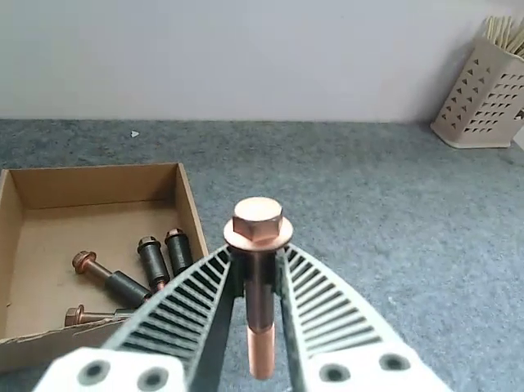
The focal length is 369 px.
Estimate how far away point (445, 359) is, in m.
0.326
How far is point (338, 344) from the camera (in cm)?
8.2
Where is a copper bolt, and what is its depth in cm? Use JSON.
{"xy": [257, 236], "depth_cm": 11.4}
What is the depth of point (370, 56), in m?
0.517
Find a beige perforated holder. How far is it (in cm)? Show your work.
Position in the image: (482, 89)
Opposite edges: (464, 147), (516, 55)
Apparent size = sqrt((516 - 464)**2 + (147 - 55)**2) = 106 px
True size ~ 15.6 cm
Distance from the camera = focal length * true size / apparent size = 369 * 15.6 / 106 = 54.3 cm
